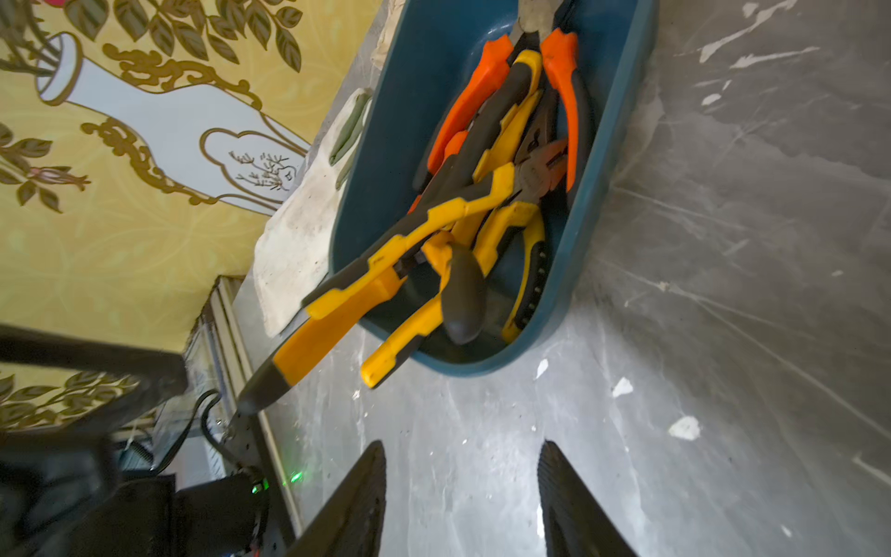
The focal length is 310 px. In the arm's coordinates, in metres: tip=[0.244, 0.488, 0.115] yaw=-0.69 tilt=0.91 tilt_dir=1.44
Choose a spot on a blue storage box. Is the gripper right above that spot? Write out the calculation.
Blue storage box: at (443, 31)
Where the gripper would land: (557, 420)
Error right in the image ≈ -0.051 m
Error up in the image ≈ 0.251 m
Image right, in the arm's axes = (cos(yaw), sin(yaw)) = (cos(-0.69), sin(-0.69)) = (0.771, -0.637)
Image up, in the arm's axes = (-sin(yaw), cos(yaw)) = (0.637, 0.771)
Move = error right × image right + error up × image up = -0.051 × (0.771, -0.637) + 0.251 × (0.637, 0.771) = (0.121, 0.226) m
New position = tip + move = (0.244, 0.488) + (0.121, 0.226) = (0.365, 0.714) m
Distance to move = √(0.121² + 0.226²) = 0.256 m
Lined up (within 0.02 m)? 0.256 ≥ 0.02, so no
